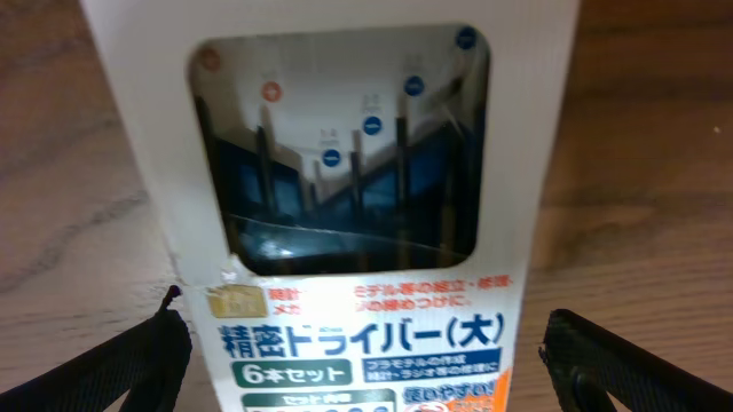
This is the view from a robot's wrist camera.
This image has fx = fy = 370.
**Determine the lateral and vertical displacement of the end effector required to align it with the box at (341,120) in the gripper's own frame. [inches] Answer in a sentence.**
Move 0.2 inches to the left and 2.1 inches up to align with the box.

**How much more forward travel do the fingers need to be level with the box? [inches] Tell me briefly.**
Estimated 0.3 inches.

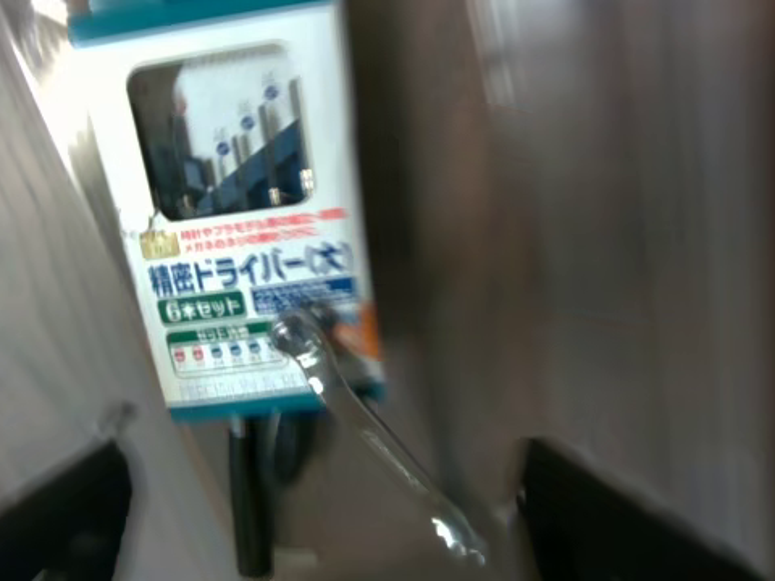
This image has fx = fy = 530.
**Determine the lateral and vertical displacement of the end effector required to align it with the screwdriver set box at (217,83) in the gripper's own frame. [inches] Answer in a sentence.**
Move 1.2 inches to the left and 2.5 inches up to align with the screwdriver set box.

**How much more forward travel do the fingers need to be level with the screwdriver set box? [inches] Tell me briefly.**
Estimated 3.3 inches.

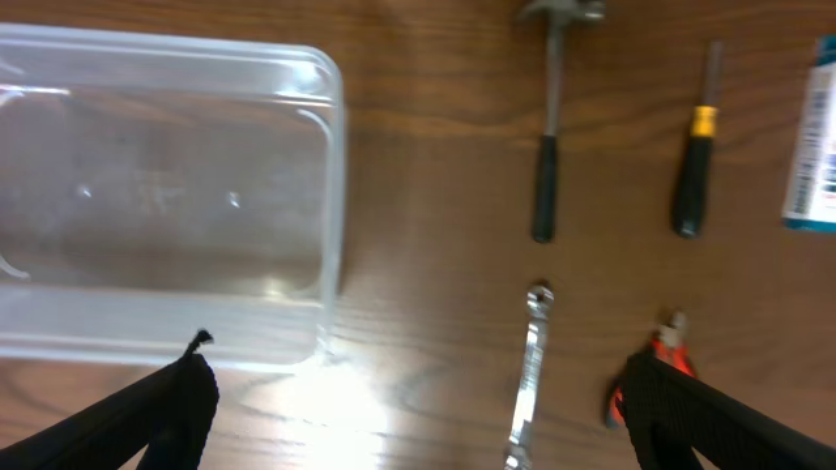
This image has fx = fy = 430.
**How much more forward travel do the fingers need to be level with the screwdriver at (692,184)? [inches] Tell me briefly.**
Estimated 9.2 inches.

